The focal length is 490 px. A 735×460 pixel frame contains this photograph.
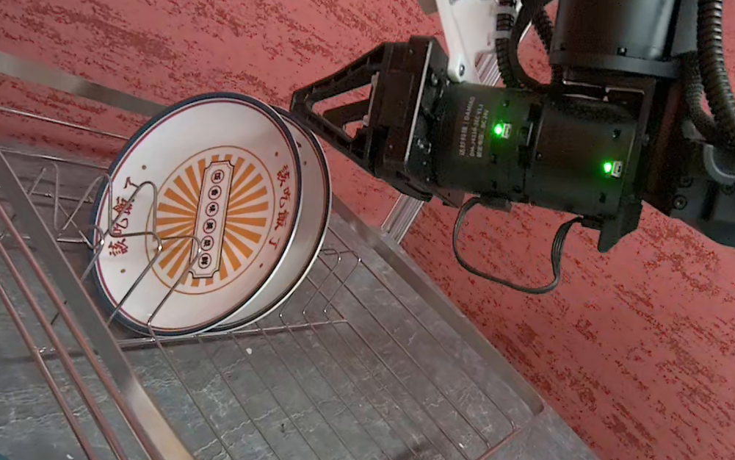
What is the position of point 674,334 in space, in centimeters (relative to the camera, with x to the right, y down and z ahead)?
(45.8, 14.4, 66.4)

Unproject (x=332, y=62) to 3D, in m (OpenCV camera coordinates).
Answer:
(-0.040, -0.209, 0.735)

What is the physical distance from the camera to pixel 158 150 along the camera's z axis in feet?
1.44

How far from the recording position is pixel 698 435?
622 mm

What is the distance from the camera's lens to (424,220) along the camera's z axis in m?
0.99

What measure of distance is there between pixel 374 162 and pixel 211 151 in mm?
192

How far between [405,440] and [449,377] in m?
0.17

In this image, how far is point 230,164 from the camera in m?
0.41

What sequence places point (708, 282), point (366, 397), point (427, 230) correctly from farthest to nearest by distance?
point (427, 230) → point (708, 282) → point (366, 397)

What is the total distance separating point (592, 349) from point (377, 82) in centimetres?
63.5

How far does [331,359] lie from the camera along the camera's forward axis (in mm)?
505

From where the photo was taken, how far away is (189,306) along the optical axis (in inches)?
14.88

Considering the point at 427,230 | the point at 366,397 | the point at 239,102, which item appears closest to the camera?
the point at 239,102

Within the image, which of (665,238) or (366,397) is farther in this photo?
(665,238)

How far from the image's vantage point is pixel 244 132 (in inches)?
16.35

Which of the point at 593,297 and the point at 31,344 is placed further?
the point at 593,297

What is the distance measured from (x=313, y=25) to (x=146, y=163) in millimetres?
332

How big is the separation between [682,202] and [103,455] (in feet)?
1.13

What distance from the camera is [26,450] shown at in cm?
29.1

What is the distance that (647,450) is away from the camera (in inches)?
26.10

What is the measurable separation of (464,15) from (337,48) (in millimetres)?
442

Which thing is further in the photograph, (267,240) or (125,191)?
(125,191)

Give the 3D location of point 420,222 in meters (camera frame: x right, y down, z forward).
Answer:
(0.110, -0.010, 0.997)
